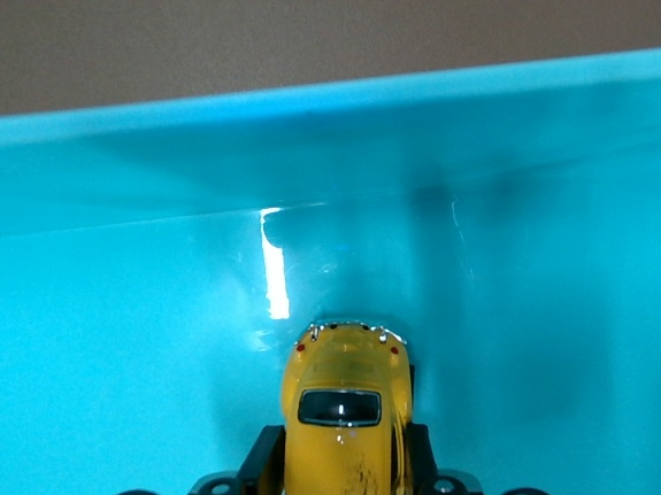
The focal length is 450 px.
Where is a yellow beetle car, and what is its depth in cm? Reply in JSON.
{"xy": [346, 393], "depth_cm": 13.9}
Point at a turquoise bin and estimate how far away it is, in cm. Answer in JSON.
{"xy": [530, 217], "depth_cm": 16.8}
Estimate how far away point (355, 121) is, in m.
0.080
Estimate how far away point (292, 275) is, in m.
0.168
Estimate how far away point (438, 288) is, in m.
0.171
